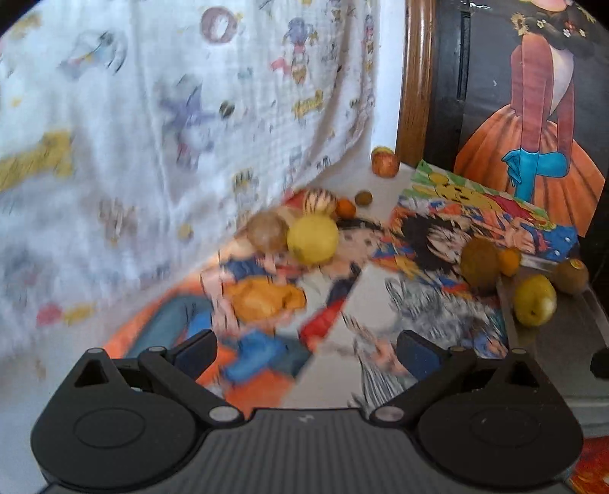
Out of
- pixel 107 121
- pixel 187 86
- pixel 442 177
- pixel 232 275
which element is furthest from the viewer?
pixel 442 177

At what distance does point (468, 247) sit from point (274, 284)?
21.8 cm

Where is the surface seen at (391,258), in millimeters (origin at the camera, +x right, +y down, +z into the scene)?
(98, -5, 322)

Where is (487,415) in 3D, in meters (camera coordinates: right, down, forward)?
(0.043, 0.037, 0.050)

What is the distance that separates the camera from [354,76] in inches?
15.63

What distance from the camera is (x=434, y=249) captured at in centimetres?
34.7

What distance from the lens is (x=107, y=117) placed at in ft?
0.392

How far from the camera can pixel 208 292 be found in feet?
0.835

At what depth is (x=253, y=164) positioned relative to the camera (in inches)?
10.23

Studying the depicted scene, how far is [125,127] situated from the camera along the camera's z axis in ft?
0.437

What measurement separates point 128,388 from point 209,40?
221 millimetres

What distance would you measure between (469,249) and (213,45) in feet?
1.043

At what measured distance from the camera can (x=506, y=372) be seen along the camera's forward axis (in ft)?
0.225

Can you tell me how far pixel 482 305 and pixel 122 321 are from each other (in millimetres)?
348

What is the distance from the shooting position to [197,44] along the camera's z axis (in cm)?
14.5

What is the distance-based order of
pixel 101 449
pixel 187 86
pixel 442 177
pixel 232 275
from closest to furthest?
pixel 101 449 → pixel 187 86 → pixel 232 275 → pixel 442 177

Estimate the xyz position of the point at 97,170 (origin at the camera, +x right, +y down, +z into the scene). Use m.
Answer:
(-0.126, -0.056, 0.128)

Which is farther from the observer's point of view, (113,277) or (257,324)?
(257,324)

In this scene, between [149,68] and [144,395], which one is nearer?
[144,395]

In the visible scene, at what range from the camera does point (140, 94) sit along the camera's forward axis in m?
0.131

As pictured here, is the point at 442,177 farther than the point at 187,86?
Yes

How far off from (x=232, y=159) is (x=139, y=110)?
102 mm

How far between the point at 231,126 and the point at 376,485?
0.801 feet
